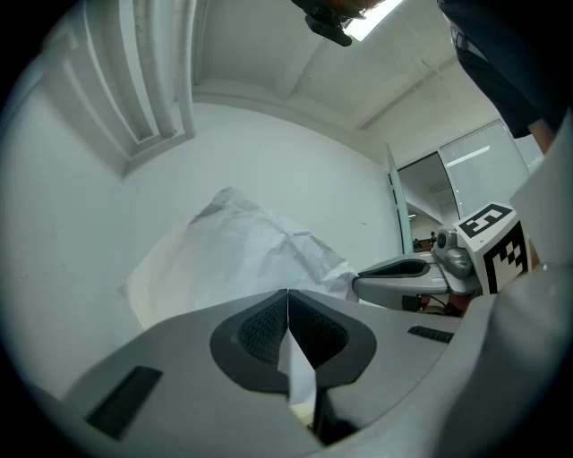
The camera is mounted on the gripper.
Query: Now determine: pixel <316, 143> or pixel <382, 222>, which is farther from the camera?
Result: pixel <382, 222>
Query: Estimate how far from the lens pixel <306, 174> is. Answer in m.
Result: 1.30 m
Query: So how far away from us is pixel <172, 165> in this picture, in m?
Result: 0.83 m
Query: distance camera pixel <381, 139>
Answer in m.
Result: 2.06 m
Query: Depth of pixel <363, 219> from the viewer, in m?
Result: 1.54 m
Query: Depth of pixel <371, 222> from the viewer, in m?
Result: 1.60 m
